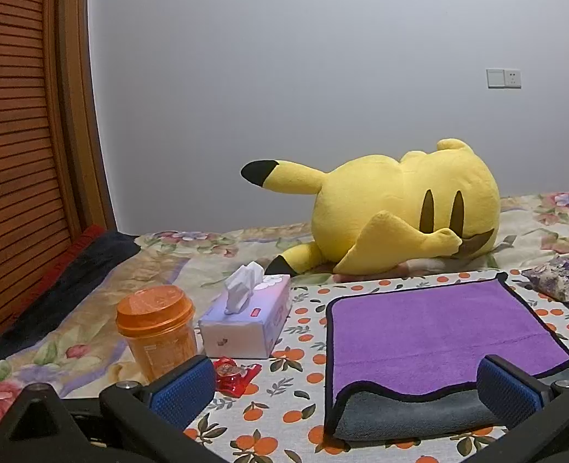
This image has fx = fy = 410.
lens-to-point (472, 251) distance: 74 cm.
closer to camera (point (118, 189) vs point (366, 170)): Point (366, 170).
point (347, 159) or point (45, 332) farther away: Point (347, 159).
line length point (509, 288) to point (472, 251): 17 cm.
